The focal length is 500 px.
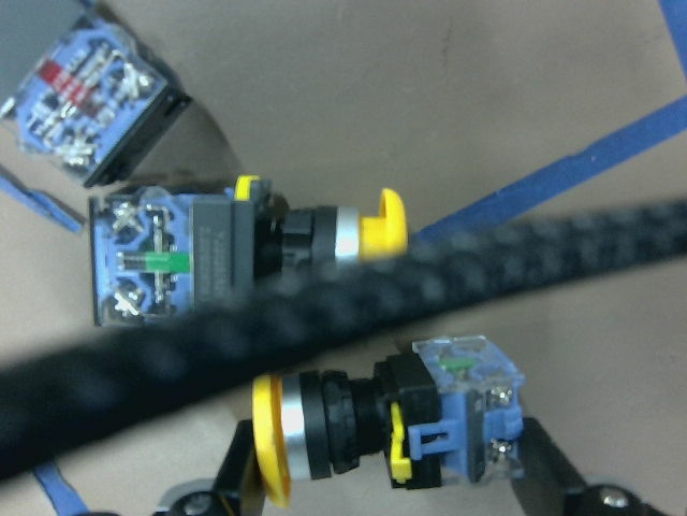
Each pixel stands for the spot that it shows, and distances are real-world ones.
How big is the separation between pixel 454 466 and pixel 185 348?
0.230 feet

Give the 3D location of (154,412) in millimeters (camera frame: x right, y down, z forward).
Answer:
(-53, 42, 138)

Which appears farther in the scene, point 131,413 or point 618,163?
point 618,163

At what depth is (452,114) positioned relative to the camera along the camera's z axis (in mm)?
155

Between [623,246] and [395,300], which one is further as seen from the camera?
[623,246]

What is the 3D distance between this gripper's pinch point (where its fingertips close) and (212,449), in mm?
58

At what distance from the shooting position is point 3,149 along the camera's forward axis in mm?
144

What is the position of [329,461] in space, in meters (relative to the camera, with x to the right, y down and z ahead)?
(-0.004, 0.048, 0.119)

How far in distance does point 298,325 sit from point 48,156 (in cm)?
7.3

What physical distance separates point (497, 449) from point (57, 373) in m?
0.103

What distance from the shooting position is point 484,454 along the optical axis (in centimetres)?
11.7

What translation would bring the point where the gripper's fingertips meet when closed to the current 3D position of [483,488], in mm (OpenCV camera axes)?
(33, 18, 4)

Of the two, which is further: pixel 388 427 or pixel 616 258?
pixel 616 258

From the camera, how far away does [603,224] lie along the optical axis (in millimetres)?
163

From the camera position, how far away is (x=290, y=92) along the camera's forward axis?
149 mm

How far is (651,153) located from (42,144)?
0.177m

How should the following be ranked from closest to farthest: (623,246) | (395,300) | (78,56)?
(78,56) → (395,300) → (623,246)

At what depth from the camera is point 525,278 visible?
0.530ft

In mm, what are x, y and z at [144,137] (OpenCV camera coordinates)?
(-53, -32, 131)

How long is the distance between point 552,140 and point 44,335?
0.172 meters

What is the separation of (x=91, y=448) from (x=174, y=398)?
0.057m

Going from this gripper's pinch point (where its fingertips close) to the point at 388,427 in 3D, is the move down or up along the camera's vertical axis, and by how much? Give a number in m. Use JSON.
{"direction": "up", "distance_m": 0.018}

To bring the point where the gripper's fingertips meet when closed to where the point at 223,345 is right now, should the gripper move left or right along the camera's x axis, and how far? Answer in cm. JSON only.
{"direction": "left", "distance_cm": 4.3}

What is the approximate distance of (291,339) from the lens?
131mm

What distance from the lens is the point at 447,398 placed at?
118 mm

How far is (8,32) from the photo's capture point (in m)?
0.111

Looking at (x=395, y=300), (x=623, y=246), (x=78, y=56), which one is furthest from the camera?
(x=623, y=246)
